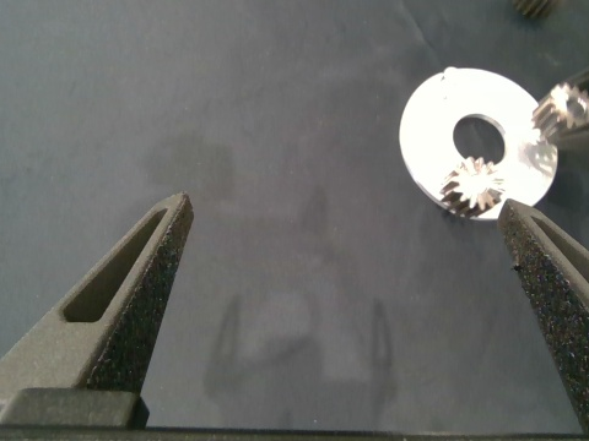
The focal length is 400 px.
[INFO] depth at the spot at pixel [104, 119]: 32 cm
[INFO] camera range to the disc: 32 cm
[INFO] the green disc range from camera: green disc not found
